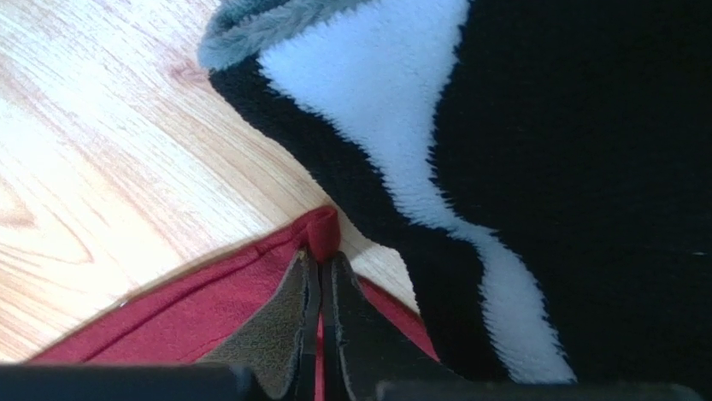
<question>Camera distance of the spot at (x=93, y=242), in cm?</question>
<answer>About 15.0 cm</answer>
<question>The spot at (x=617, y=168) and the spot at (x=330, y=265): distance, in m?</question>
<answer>About 0.072 m</answer>
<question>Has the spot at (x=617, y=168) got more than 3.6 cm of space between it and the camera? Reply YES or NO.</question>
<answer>YES</answer>
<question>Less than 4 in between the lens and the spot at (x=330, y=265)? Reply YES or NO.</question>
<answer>NO</answer>
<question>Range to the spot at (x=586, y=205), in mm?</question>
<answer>About 79 mm</answer>
